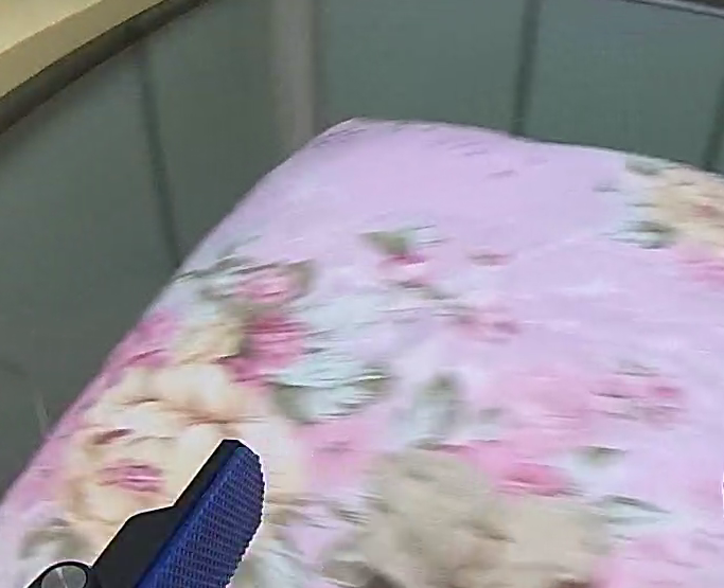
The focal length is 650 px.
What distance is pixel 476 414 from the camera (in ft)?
0.916

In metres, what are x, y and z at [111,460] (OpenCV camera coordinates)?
(-0.109, 0.070, 0.260)

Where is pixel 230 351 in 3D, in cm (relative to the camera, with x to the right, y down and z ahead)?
(-6.4, 2.7, 30.9)

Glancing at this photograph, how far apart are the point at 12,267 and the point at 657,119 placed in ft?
3.313

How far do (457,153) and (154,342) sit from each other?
9.63 inches

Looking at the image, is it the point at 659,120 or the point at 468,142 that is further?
the point at 659,120

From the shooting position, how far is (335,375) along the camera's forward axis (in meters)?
0.297

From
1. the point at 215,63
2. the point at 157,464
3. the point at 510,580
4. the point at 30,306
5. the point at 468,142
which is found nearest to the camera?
the point at 510,580

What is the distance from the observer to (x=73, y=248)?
0.614 meters

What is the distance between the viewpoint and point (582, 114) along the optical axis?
1.060 metres

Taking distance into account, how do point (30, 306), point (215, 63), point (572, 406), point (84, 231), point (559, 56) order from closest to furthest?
point (572, 406) → point (30, 306) → point (84, 231) → point (215, 63) → point (559, 56)

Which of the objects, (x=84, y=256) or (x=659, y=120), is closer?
(x=84, y=256)

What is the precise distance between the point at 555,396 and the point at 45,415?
509 mm

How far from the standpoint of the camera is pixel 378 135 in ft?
1.544

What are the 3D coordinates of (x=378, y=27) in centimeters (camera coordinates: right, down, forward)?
(1.6, -45.1, 104.8)

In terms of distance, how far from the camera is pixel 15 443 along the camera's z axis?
53.7cm

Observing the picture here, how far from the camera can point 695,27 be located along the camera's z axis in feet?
3.002

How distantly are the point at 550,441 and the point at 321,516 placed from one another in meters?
0.102

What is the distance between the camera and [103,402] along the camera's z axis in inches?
11.26

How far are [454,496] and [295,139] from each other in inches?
42.56

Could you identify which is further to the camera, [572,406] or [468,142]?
[468,142]

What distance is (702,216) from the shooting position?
392 mm

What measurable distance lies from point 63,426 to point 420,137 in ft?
1.023
